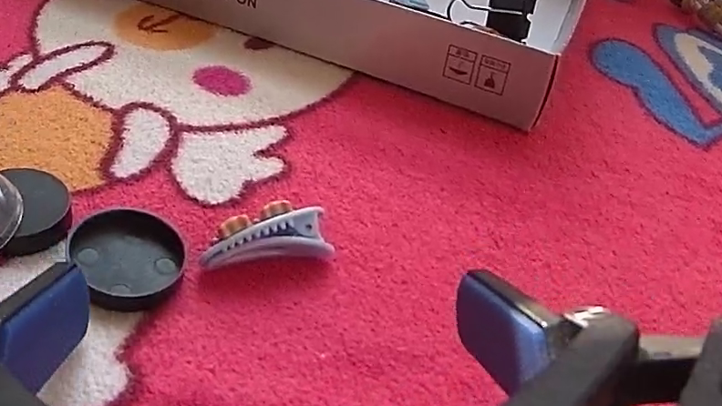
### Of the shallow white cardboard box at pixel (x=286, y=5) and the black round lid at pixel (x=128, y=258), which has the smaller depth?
black round lid

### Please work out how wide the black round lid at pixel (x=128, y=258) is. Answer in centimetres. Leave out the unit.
3.1

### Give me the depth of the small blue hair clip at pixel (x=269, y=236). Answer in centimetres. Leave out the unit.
18.4

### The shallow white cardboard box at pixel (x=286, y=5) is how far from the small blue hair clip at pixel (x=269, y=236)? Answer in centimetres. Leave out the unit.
13.5

